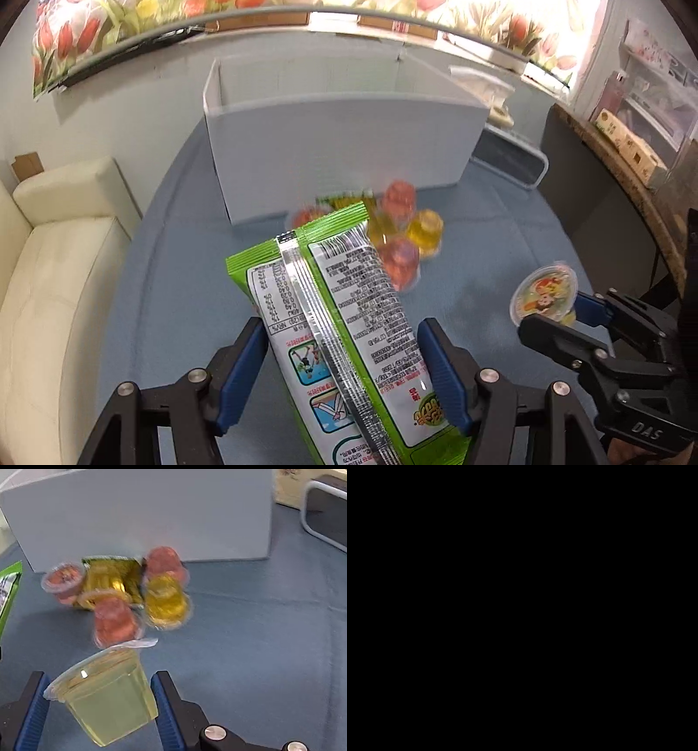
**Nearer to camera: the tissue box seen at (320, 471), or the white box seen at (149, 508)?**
the white box

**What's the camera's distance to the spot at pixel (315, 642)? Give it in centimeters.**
21.7 cm

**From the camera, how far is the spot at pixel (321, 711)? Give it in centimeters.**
17.7 cm

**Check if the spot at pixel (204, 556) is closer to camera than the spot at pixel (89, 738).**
nope

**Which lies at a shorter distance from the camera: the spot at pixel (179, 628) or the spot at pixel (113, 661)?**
the spot at pixel (113, 661)

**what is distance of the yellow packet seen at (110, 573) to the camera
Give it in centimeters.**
26.5 cm

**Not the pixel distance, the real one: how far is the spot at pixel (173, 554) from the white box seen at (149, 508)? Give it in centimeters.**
4.9 cm

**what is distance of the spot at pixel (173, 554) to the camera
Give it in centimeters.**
27.0 cm

